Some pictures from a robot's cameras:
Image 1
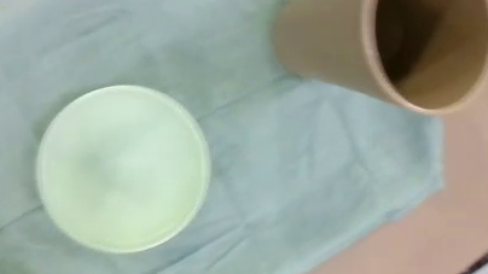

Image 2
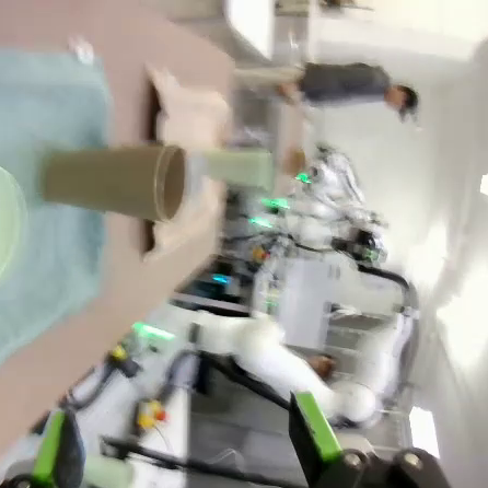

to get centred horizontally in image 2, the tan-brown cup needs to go right.
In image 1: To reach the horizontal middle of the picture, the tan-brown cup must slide left.
